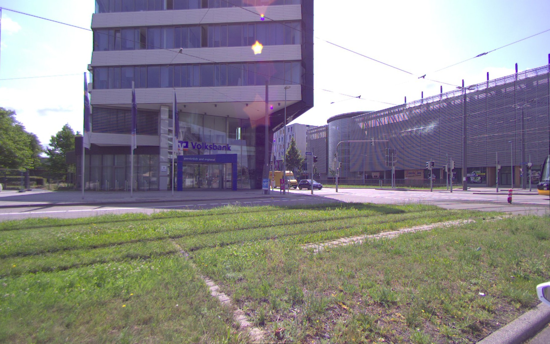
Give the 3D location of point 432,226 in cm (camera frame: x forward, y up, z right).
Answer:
(767, -138, 423)

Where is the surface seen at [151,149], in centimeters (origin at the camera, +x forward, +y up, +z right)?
(3003, 252, -1342)

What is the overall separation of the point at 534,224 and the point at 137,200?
16652 millimetres

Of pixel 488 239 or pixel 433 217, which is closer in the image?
pixel 488 239

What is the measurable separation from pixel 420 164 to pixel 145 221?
82.6 m

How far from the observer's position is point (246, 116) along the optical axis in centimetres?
3400

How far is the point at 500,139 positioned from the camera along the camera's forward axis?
203 feet

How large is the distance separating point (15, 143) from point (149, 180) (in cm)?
3336

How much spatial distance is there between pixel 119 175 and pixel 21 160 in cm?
2991

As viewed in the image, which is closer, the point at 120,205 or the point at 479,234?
the point at 479,234

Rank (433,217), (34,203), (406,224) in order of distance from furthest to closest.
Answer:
(34,203), (433,217), (406,224)

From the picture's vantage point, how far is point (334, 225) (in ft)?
25.8

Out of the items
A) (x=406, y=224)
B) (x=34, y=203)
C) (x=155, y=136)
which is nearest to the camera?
(x=406, y=224)

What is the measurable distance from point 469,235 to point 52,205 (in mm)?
16058

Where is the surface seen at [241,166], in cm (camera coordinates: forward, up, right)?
(3975, 101, -500)

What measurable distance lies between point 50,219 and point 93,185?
961 inches

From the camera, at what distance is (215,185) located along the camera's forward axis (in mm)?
36756

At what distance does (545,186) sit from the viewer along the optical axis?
21.1 meters

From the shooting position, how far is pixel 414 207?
494 inches

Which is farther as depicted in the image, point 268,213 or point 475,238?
point 268,213

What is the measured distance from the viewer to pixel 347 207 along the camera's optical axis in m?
11.9

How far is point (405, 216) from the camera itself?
9680 millimetres

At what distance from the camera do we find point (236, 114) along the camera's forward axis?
107 ft
